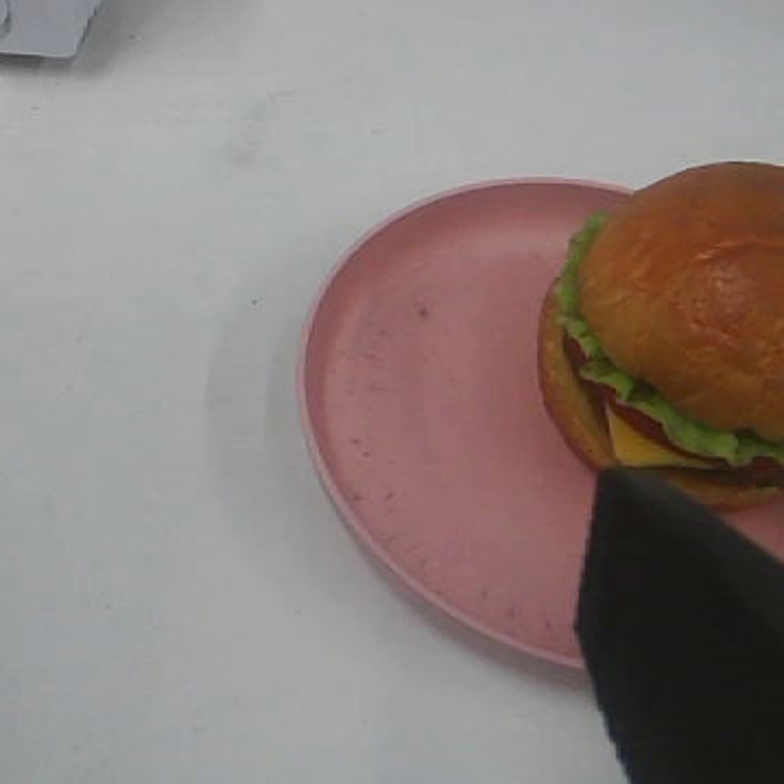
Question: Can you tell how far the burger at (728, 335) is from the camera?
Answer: 342 mm.

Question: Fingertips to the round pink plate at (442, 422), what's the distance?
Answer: 298 mm.

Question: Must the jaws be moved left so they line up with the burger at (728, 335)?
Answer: No.

